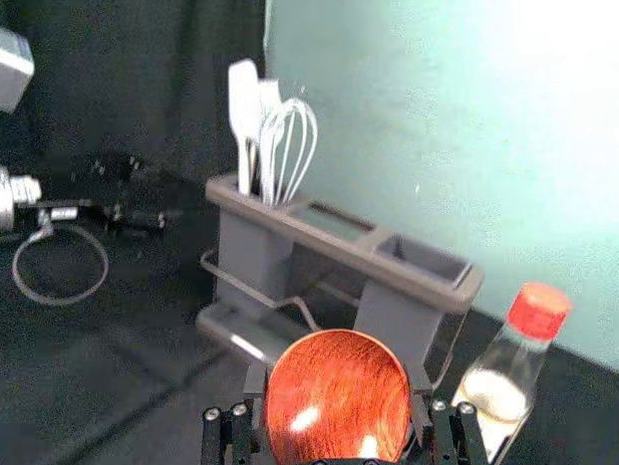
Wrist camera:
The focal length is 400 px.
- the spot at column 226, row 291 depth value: 15.3in.
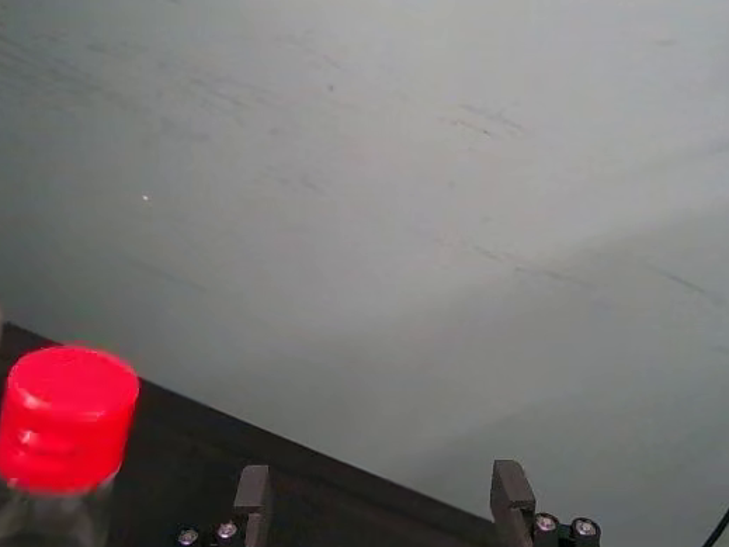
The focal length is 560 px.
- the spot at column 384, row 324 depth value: 27.7in.
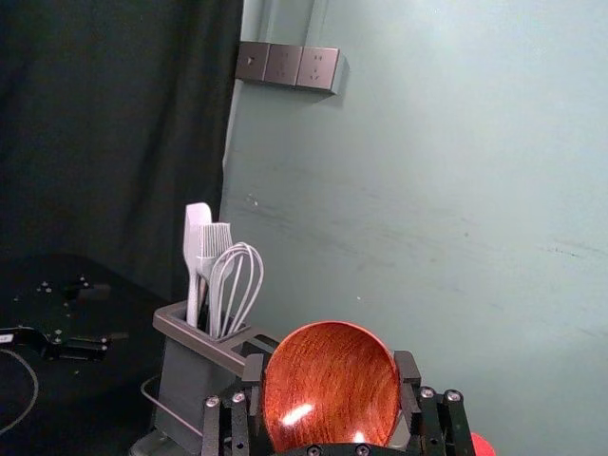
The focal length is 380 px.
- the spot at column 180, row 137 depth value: 35.6in.
